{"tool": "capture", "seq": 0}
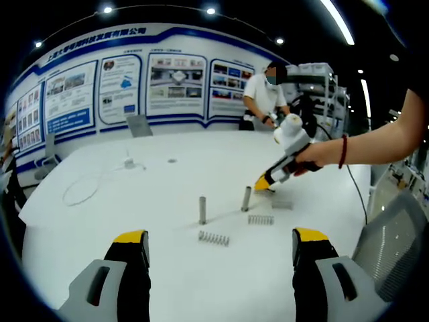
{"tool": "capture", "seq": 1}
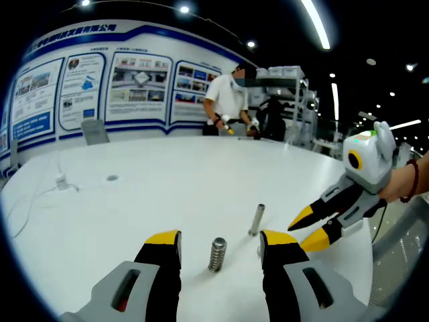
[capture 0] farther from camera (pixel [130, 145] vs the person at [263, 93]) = the person at [263, 93]
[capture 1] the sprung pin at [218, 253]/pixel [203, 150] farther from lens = pixel [203, 150]
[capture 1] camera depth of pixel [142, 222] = 20.2 centimeters
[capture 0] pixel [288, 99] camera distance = 227.2 centimeters
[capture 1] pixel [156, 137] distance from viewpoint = 202.1 centimeters
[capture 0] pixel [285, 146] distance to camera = 27.3 centimeters
